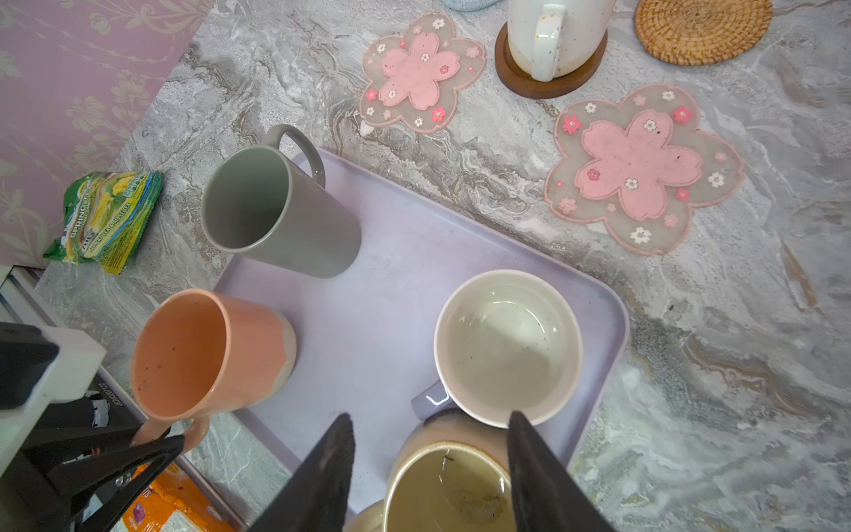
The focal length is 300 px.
Question: Can the hand, opened 3.3 inches, get around the pink flower coaster located at (642, 169)?
Answer: Nope.

Question: How far back from the lens is the pink flower coaster located at (642, 169)? Reply in plain English.
Answer: The camera is separated from the pink flower coaster located at (642, 169) by 10.5 inches.

Question: What's the depth of the green packet located at (107, 200) in this frame? Reply in plain English.
Answer: The distance between the lens and the green packet located at (107, 200) is 15.3 inches.

